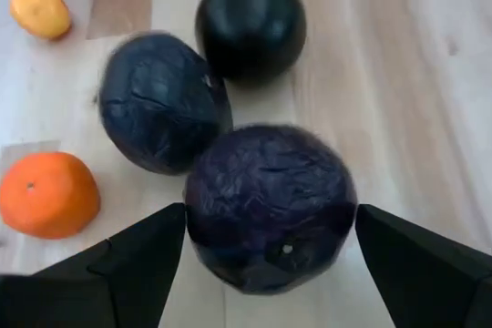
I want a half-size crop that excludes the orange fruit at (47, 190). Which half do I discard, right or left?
left

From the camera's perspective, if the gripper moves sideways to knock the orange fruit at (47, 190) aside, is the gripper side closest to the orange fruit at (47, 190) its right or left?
left

